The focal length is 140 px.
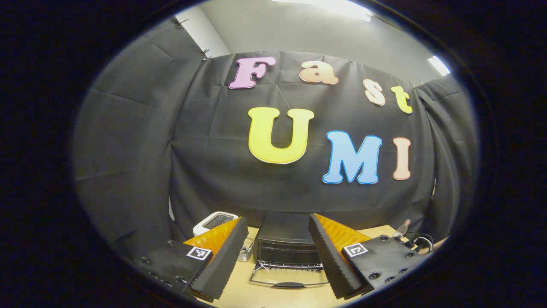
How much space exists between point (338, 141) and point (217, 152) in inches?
25.80

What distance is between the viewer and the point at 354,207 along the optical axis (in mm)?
637

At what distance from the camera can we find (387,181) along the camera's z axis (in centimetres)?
59.5

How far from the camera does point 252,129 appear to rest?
2.312ft

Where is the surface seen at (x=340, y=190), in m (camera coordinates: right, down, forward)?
(0.356, 0.203, 0.652)

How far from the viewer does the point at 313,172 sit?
672 mm

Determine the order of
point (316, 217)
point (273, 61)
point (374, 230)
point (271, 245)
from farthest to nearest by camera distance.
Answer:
point (273, 61) > point (374, 230) > point (271, 245) > point (316, 217)

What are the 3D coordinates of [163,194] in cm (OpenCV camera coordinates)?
(-64.4, 25.2, 57.7)

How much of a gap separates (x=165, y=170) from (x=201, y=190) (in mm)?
265

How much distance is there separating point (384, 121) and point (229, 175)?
39.29 inches

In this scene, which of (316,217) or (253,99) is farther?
(253,99)

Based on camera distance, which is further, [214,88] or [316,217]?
[214,88]

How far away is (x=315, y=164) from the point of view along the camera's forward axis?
0.67 meters

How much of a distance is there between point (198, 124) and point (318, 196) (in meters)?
0.84

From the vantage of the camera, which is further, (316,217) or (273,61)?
(273,61)

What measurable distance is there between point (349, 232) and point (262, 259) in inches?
18.99

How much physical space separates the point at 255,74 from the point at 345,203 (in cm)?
105.3

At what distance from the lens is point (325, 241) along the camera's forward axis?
8.5cm

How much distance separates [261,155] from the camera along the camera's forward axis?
0.69 meters

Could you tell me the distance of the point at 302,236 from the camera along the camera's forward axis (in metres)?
0.38

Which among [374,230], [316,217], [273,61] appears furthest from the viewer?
[273,61]

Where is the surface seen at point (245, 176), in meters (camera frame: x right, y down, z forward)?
(-0.150, 0.120, 0.701)

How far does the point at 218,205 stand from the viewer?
71.8 cm
